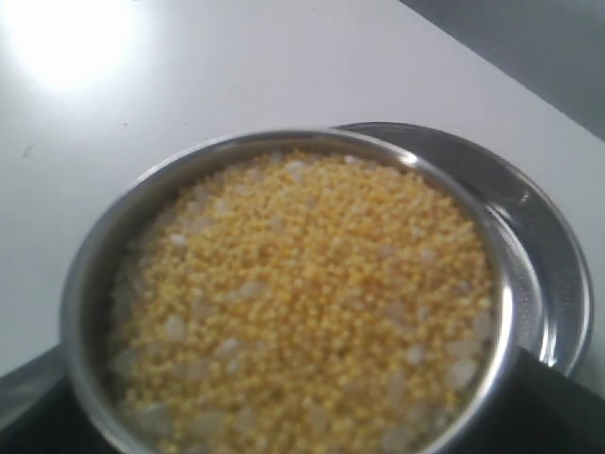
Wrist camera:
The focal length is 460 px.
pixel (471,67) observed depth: 21.5 inches
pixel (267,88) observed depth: 18.8 inches
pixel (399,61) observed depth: 21.2 inches
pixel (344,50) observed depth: 21.4 inches
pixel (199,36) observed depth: 21.1 inches
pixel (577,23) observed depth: 30.1 inches
